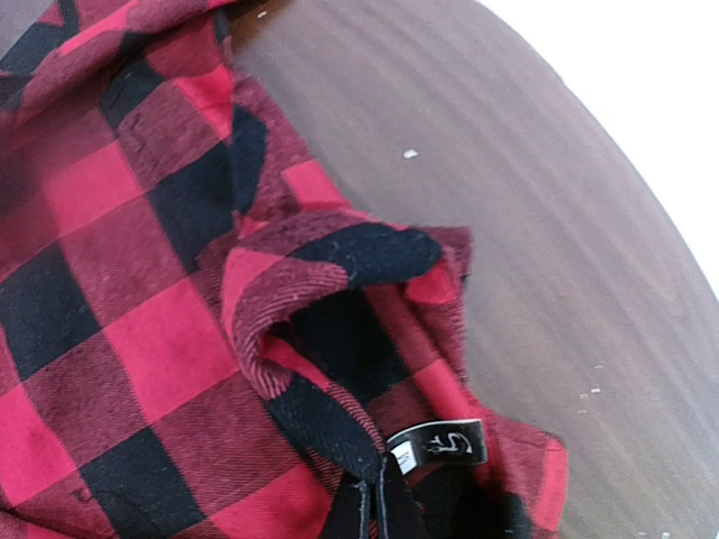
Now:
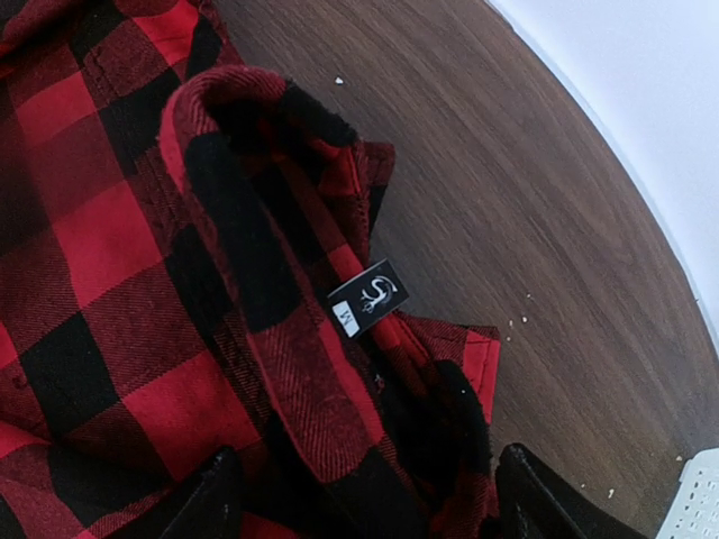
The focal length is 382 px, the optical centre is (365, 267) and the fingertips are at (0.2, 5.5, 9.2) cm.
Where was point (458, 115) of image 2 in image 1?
[528, 184]
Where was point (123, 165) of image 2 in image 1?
[182, 260]
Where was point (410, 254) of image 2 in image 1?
[495, 342]
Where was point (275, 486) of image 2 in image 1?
out of view
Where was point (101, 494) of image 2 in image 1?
out of view
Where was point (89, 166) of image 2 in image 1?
[141, 260]
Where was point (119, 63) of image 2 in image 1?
[162, 133]
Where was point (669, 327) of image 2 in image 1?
[715, 371]
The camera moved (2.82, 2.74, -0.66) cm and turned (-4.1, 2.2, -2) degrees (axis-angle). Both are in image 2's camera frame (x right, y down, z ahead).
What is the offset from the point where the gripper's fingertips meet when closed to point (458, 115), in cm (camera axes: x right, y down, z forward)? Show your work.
Same point in image 1: (528, 184)
Lens distortion: too large to triangulate
Depth ~ 18.0 cm
Right of the camera ~ 4.8 cm
Down from the camera ~ -7.7 cm
From the fingertips = (right, down, depth) - fingertips = (4.8, -7.7, 18.0) - (0.2, 5.5, 9.2) = (4.6, -13.2, 8.8) cm
Between the fingers? no
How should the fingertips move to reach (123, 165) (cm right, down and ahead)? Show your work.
Same point in image 1: (182, 260)
Lens distortion: too large to triangulate
Depth ~ 12.8 cm
Right of the camera ~ -9.7 cm
Down from the camera ~ -4.1 cm
From the fingertips = (right, down, depth) - fingertips = (-9.7, -4.1, 12.8) - (0.2, 5.5, 9.2) = (-9.9, -9.6, 3.6) cm
Between the fingers? no
